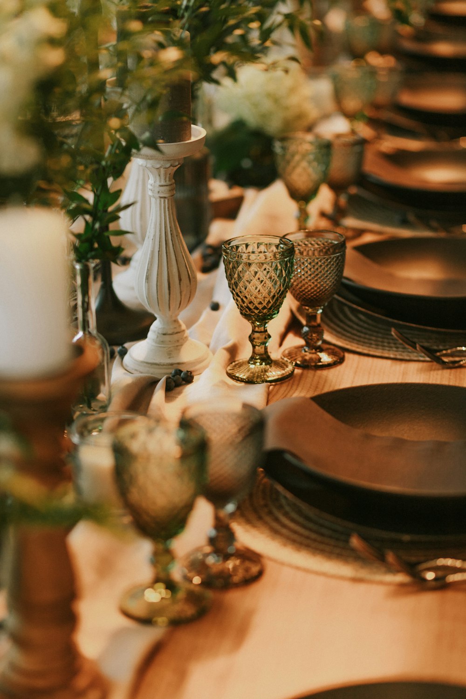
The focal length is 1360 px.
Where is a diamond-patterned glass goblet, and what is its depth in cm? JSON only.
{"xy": [161, 510], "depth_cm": 106.3}
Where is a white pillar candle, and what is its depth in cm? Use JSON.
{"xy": [97, 471], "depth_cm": 108.9}
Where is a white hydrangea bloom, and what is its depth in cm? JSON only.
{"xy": [270, 98], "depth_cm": 209.6}
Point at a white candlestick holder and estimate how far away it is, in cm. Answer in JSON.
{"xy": [167, 270], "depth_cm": 148.4}
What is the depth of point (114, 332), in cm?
159.1
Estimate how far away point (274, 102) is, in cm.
209.6
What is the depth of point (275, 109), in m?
2.102
